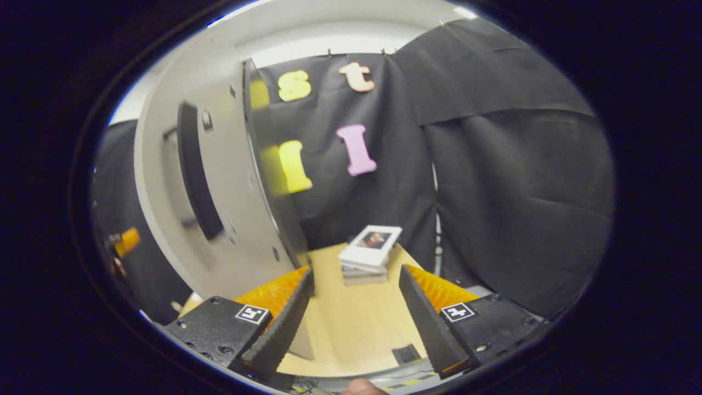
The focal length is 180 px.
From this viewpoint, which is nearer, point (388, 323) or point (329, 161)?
point (388, 323)

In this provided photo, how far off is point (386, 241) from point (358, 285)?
0.213 m

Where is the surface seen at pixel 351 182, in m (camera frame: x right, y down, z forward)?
(-0.010, -0.118, 0.974)

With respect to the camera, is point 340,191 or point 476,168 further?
point 340,191

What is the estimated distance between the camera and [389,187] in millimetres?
1037

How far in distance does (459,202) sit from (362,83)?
1005 mm

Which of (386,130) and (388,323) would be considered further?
(386,130)

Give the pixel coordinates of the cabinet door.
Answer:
(202, 187)

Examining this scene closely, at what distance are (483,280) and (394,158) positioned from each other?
109.5cm

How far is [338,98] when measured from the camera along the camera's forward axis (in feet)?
2.766

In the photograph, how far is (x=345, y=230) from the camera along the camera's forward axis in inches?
40.61

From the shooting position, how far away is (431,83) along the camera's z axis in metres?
0.692

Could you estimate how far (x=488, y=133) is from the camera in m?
0.560

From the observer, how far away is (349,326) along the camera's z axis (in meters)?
0.364

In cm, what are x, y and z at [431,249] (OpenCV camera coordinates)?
(57.9, 40.0, 116.4)

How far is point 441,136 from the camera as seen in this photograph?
33.80 inches

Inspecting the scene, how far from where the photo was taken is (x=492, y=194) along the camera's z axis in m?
0.666

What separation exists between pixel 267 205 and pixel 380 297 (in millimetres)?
447
